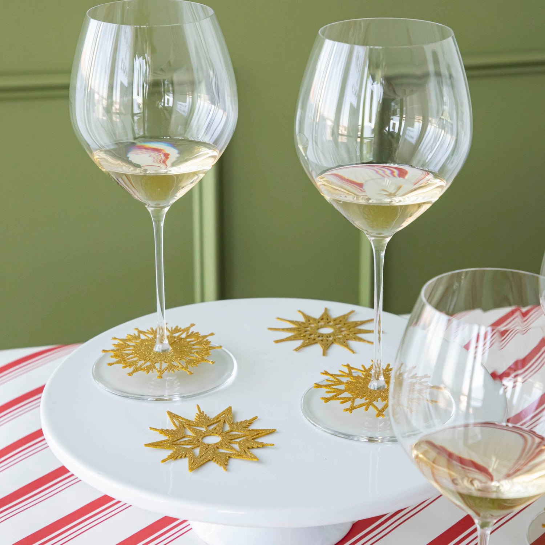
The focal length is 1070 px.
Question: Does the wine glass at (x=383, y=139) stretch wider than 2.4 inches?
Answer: yep

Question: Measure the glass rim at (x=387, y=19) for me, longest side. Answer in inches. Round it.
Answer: 3

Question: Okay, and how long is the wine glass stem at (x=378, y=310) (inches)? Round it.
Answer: 4

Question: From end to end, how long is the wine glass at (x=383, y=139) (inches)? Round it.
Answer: 10

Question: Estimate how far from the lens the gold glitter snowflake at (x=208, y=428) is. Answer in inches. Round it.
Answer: 26

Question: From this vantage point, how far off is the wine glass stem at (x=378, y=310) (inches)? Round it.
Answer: 27

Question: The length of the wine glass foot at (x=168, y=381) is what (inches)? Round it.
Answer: 4

